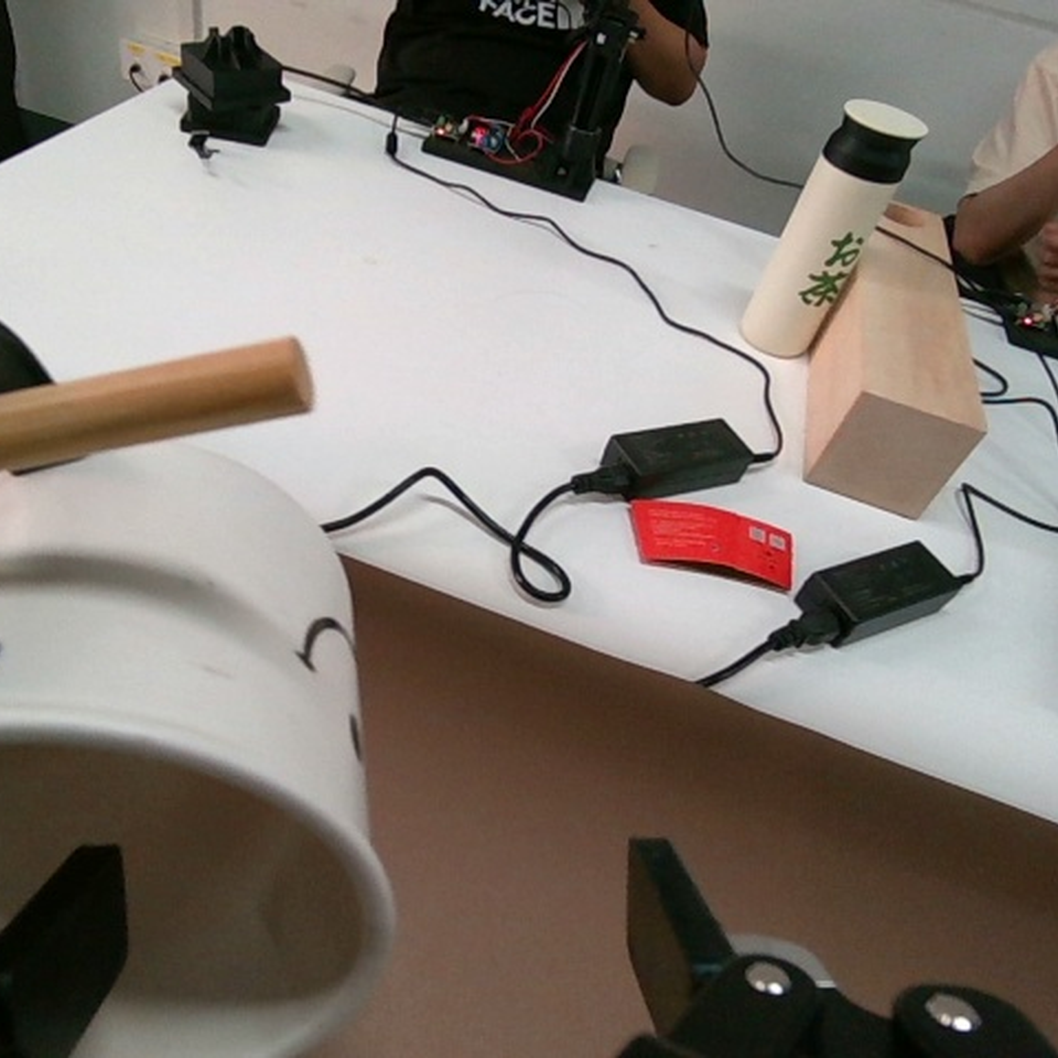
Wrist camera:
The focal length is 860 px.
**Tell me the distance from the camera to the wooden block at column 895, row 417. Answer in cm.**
61.3 cm

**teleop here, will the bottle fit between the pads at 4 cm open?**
no

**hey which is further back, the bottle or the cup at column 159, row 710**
the bottle

